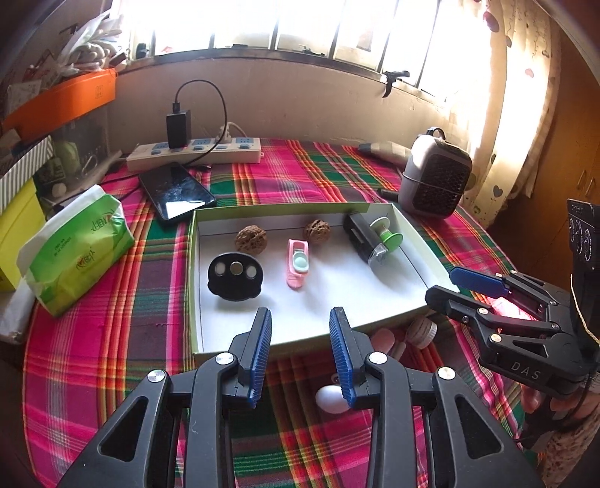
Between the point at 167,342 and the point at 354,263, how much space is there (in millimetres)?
197

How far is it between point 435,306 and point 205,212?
221mm

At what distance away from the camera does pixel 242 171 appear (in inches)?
13.70

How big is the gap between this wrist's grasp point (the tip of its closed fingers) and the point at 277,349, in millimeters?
31

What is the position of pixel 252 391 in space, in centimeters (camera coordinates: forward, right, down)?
(6.8, -1.6, 4.6)

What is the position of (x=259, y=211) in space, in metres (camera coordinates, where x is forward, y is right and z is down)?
(0.233, -0.041, -0.046)

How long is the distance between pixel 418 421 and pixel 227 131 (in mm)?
490

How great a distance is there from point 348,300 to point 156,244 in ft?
0.68

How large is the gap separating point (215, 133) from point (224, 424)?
560 millimetres

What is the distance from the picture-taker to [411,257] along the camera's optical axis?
0.845 ft

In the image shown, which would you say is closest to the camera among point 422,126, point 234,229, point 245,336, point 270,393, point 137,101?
point 245,336

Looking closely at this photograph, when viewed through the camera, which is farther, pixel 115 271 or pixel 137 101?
pixel 137 101

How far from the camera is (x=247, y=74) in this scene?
385mm

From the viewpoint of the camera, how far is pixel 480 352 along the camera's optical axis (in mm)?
91

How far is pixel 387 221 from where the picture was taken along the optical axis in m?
0.26

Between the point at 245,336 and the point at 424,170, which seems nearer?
the point at 245,336

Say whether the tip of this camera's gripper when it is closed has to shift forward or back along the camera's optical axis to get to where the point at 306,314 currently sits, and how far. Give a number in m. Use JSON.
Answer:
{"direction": "forward", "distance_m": 0.061}

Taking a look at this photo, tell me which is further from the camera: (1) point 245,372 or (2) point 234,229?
(2) point 234,229

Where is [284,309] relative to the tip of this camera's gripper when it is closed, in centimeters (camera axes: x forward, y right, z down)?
(6.1, -1.2, 1.1)

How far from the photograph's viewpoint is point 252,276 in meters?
0.19

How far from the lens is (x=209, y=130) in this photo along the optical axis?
1.488ft

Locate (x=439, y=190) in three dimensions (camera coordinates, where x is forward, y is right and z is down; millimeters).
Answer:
(303, 218, -101)

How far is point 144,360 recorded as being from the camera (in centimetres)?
13.6

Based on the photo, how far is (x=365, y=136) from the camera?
1.849 ft

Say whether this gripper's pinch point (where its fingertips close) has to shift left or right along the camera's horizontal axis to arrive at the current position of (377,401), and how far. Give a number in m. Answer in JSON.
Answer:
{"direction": "right", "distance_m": 0.027}

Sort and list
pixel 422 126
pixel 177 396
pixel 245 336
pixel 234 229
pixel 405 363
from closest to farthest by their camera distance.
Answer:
pixel 177 396, pixel 245 336, pixel 405 363, pixel 234 229, pixel 422 126

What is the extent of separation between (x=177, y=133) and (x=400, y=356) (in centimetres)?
44.5
